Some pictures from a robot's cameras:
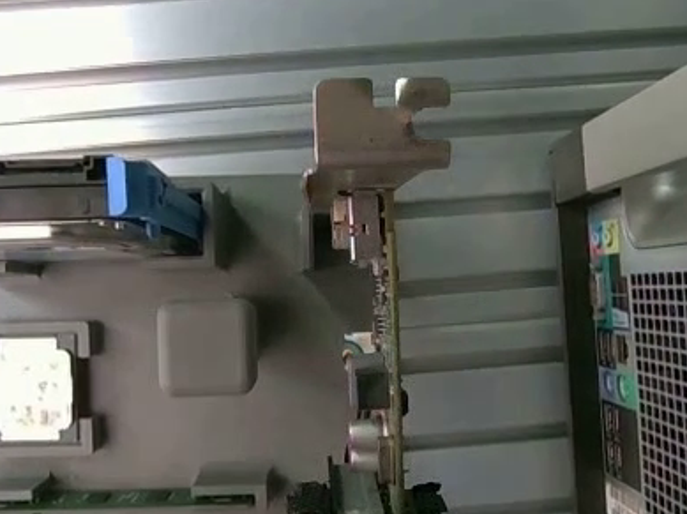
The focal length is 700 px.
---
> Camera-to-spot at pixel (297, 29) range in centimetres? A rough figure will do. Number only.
36
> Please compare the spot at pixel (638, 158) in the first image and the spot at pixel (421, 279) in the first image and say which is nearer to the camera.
spot at pixel (638, 158) in the first image
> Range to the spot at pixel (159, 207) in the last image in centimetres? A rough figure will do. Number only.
22
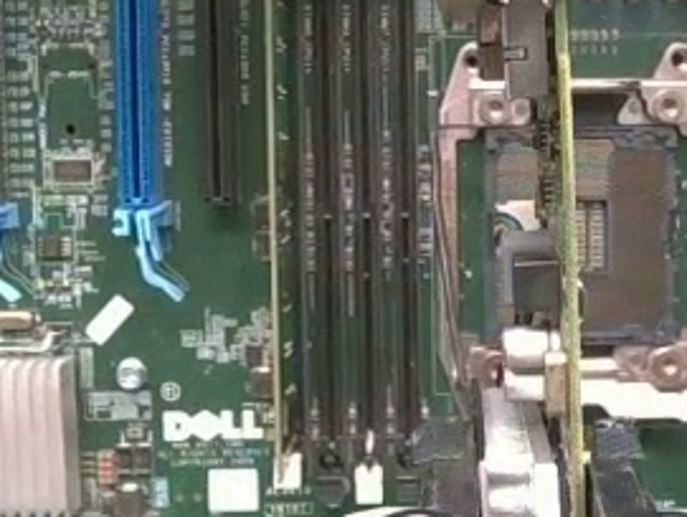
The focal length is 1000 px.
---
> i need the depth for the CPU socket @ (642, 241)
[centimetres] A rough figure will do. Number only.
26
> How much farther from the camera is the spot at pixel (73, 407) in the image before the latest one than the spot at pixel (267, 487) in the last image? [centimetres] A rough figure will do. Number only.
4
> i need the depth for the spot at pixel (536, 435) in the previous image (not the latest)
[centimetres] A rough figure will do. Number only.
36
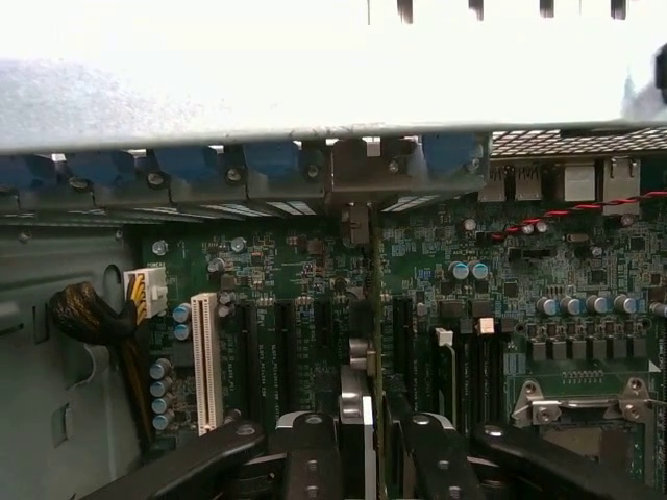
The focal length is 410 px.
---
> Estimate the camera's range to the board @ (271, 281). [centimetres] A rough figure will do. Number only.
22
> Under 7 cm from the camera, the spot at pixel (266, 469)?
no
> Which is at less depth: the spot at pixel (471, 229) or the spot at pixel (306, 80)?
spot at pixel (306, 80)
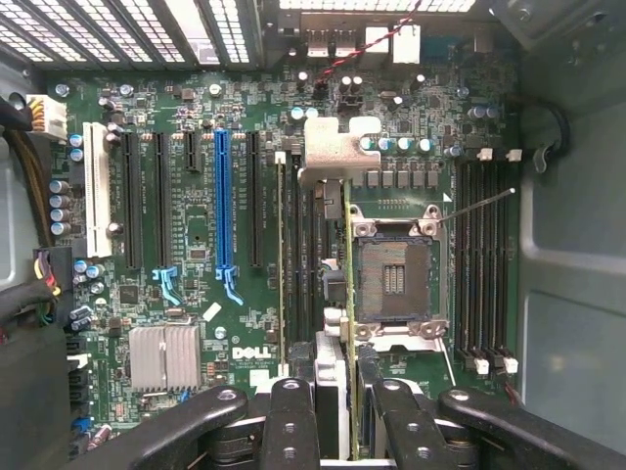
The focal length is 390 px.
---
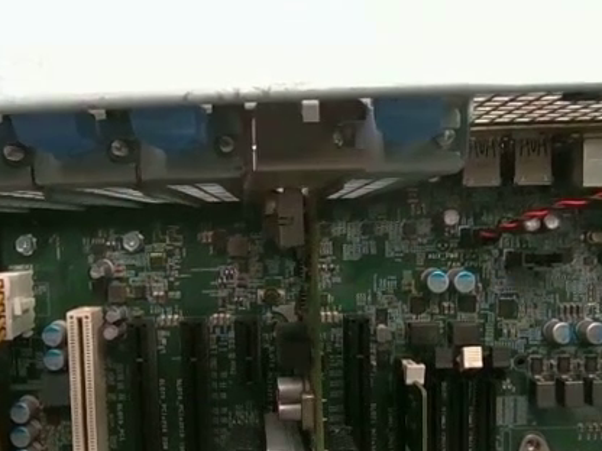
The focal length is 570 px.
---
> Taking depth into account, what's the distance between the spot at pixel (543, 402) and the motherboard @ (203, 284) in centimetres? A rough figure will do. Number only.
14
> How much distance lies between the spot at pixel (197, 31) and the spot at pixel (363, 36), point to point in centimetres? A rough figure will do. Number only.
2
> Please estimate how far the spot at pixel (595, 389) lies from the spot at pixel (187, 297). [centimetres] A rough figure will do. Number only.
16
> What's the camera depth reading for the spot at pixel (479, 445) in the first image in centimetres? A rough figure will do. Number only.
35
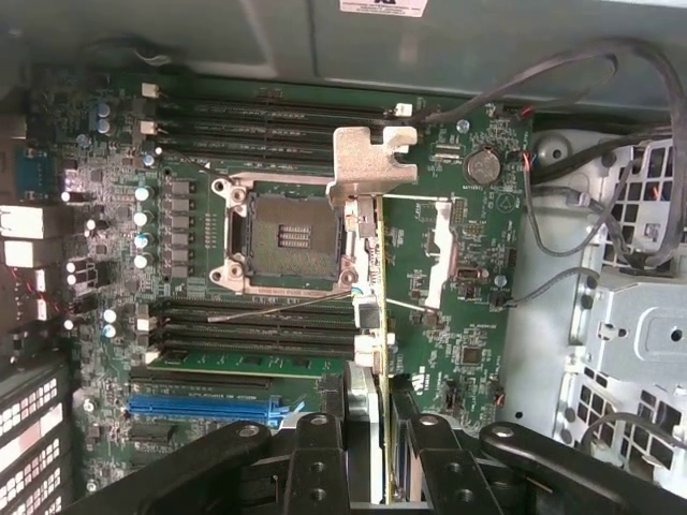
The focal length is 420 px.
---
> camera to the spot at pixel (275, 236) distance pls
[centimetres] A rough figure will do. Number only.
26
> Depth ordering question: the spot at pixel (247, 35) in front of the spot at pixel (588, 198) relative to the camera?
yes
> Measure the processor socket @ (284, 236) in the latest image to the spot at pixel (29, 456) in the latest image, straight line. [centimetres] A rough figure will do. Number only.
20
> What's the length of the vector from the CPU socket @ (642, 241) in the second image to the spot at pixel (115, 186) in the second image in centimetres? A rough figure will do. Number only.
14
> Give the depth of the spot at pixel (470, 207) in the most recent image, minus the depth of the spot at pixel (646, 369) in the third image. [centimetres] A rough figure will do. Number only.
5
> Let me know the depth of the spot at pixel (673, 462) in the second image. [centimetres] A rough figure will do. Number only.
27
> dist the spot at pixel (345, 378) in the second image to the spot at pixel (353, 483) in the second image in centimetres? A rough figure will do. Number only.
3
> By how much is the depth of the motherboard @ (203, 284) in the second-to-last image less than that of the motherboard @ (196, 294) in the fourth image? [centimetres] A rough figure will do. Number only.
5
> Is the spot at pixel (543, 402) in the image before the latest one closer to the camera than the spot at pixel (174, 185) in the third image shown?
no
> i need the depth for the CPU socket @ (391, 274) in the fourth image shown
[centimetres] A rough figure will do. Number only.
27
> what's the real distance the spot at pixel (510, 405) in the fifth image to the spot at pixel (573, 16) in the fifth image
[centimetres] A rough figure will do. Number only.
18
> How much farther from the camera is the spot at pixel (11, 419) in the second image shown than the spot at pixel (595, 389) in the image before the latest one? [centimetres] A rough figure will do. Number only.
6
